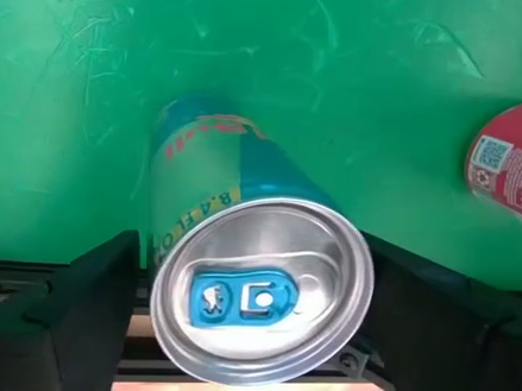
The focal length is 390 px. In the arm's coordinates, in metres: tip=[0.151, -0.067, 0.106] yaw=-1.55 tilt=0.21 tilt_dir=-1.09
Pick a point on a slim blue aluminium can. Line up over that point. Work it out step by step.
Slim blue aluminium can: at (239, 262)
Where the gripper would land: (243, 248)
Error right in the picture ≈ -0.006 m
Error up in the picture ≈ 0.005 m (measured in the arm's xy plane; from this camera angle, the point appears below the landing spot)
Picture right, in the arm's axes = (cos(yaw), sin(yaw)) = (cos(-1.55), sin(-1.55)) = (0.021, -1.000)
Picture up, in the arm's axes = (-sin(yaw), cos(yaw)) = (1.000, 0.021)
Move = error right · picture right + error up · picture up = -0.006 · (0.021, -1.000) + 0.005 · (1.000, 0.021) = (0.005, 0.006) m
Goal = tip + move = (0.151, -0.067) + (0.005, 0.006) = (0.156, -0.061) m
Length of the move = √(0.005² + 0.006²) = 0.008 m
Lined up before moving (within 0.02 m)? 0.008 < 0.02, so yes
